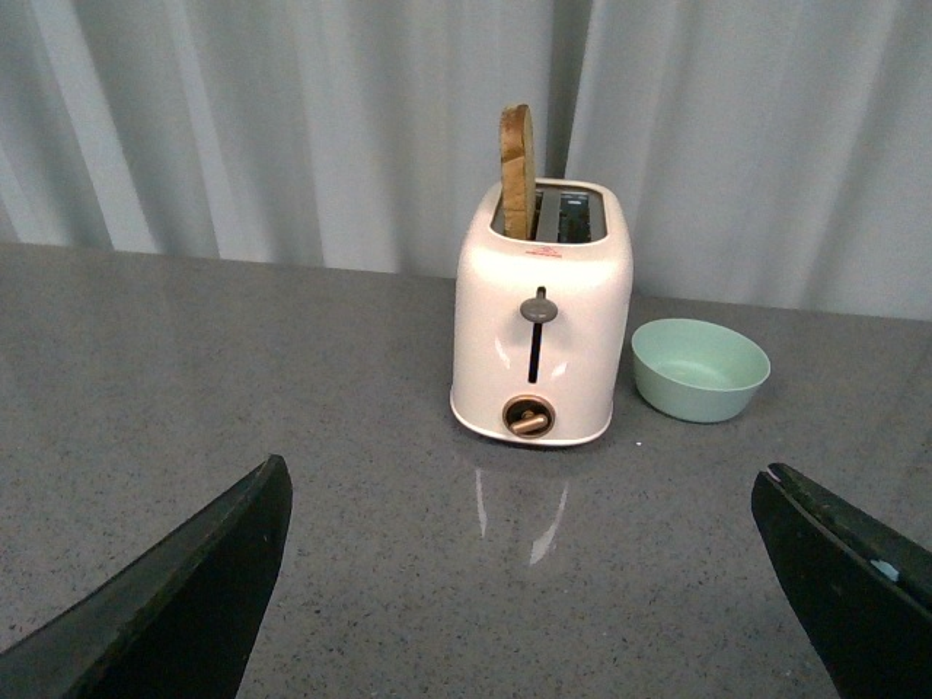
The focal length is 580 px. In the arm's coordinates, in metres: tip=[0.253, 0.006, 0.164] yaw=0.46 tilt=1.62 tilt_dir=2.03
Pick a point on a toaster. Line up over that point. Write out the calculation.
Toaster: at (542, 312)
Spot straight below the gripper: below the image
Error right in the image ≈ 0.043 m
Error up in the image ≈ 0.256 m
Image right, in the arm's axes = (cos(yaw), sin(yaw)) = (cos(0.46), sin(0.46)) = (0.896, 0.444)
Image up, in the arm's axes = (-sin(yaw), cos(yaw)) = (-0.444, 0.896)
Move = error right · image right + error up · image up = 0.043 · (0.896, 0.444) + 0.256 · (-0.444, 0.896) = (-0.075, 0.248) m
Goal = tip + move = (0.253, 0.006) + (-0.075, 0.248) = (0.178, 0.254) m
Length of the move = √((-0.075)² + 0.248²) = 0.259 m
Lined up to begin with (within 0.02 m)? 0.259 ≥ 0.02, so no
